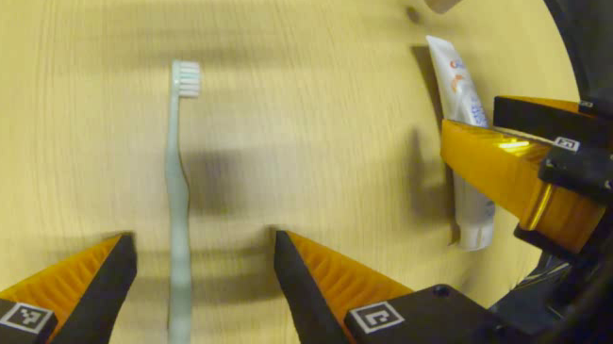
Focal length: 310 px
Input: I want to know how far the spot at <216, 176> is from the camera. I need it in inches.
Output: 6.4 inches
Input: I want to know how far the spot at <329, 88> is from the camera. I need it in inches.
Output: 7.4 inches
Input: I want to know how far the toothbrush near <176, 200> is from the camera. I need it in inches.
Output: 6.0 inches
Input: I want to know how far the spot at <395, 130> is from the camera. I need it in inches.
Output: 8.2 inches
